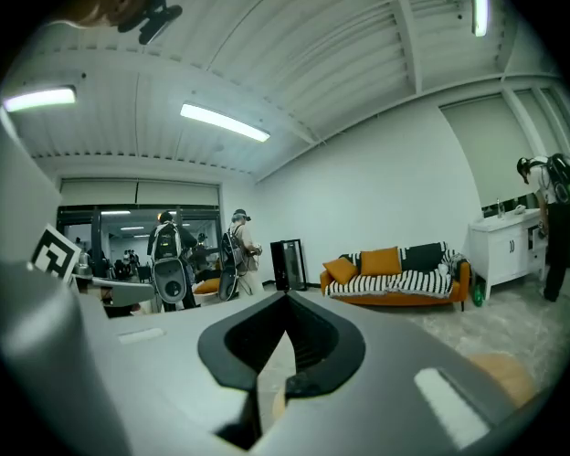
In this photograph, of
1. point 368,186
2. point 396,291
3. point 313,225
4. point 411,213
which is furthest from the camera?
point 313,225

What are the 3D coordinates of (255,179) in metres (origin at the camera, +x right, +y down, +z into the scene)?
(-0.773, -1.255, 3.408)

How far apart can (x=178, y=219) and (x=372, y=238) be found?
11.288 ft

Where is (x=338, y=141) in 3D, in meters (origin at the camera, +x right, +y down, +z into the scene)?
(0.892, -1.449, 1.975)

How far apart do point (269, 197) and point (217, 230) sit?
55.24 inches

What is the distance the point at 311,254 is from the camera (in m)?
2.538

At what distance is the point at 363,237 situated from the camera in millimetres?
1879

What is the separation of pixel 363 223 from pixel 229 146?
8.469 ft

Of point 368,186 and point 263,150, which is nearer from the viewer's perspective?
point 368,186

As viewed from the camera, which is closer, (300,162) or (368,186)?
(368,186)

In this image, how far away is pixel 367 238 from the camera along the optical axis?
183.3 cm

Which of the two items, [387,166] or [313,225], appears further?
[313,225]

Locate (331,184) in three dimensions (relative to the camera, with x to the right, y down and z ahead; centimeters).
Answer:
(76.6, -72.7, 215.3)

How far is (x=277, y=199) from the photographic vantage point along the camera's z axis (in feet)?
9.956

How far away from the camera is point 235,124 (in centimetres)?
131.9

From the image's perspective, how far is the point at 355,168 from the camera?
1847 millimetres

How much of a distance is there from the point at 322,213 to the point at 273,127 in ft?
5.393

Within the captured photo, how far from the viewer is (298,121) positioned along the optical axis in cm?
180.4

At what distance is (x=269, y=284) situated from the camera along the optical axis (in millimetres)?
3165

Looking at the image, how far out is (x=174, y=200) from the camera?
90.61 inches

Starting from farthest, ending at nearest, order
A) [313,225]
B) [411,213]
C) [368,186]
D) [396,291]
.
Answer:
[313,225]
[368,186]
[411,213]
[396,291]

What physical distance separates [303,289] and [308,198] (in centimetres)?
172.2

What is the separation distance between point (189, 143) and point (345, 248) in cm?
309.1
